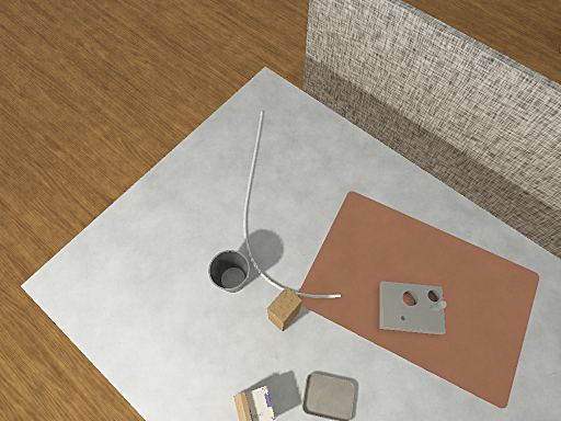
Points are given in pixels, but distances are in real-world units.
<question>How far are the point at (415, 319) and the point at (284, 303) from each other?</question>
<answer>0.285 m.</answer>
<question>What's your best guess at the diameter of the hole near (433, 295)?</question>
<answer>0.024 m.</answer>
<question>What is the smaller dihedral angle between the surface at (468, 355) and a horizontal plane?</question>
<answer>0 degrees.</answer>
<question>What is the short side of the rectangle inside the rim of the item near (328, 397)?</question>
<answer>0.070 m.</answer>
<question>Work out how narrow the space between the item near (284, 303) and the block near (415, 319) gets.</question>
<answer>0.167 m.</answer>
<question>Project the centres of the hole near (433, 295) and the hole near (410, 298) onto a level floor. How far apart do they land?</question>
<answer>0.049 m.</answer>
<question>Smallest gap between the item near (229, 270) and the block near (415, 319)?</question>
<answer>0.279 m.</answer>
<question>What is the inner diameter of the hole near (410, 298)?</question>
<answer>0.031 m.</answer>
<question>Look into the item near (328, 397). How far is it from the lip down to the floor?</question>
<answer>0.008 m.</answer>
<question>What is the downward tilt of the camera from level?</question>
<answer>66 degrees.</answer>
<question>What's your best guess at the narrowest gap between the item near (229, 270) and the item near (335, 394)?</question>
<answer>0.214 m.</answer>
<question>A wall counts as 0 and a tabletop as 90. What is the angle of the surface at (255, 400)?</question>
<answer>90 degrees.</answer>
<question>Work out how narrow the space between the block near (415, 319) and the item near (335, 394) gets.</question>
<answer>0.121 m.</answer>
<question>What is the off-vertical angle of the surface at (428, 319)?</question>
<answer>90 degrees.</answer>
